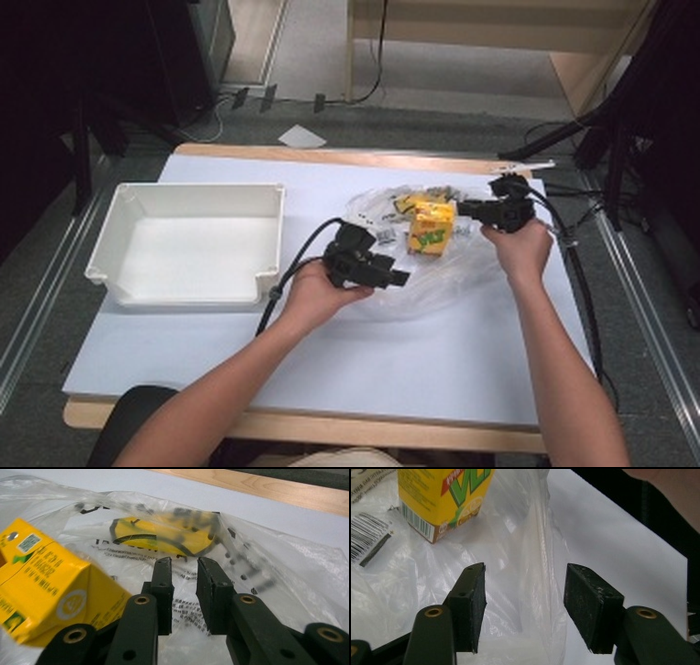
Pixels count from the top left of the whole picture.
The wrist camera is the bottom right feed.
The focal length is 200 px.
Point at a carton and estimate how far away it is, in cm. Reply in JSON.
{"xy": [444, 494], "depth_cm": 13.4}
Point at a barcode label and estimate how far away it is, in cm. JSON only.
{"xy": [362, 537], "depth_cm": 14.8}
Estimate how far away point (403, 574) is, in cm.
15.2
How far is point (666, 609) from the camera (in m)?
0.253
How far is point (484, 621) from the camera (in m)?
0.159
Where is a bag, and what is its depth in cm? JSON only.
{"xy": [380, 594], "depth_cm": 14.0}
